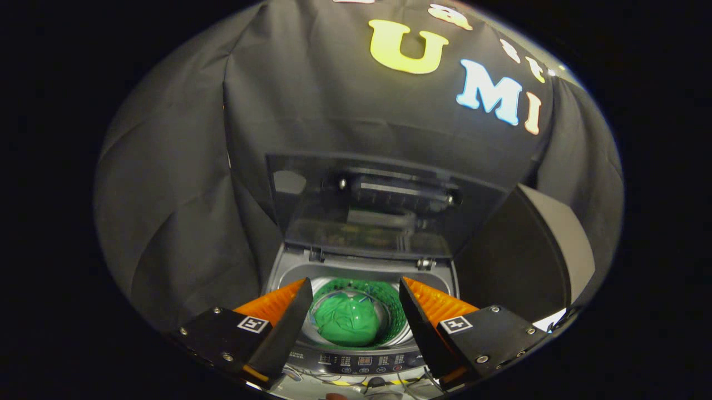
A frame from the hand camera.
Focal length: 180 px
[INFO] depth at the upright lid at [378, 205]: 10 inches.
[INFO] farther of the spot at pixel [444, 147] and the washing machine at [361, 266]: The spot at pixel [444, 147].
[INFO] depth at the spot at pixel [306, 183]: 9 inches.
[INFO] lens-to-spot at pixel [433, 90] distance: 21 inches.
[INFO] camera proximity the spot at pixel [401, 268] vs the spot at pixel [247, 271]: The spot at pixel [401, 268].
[INFO] the spot at pixel [224, 113] distance from viewpoint: 15 inches.
[INFO] estimated depth of the spot at pixel [232, 260]: 23 inches.
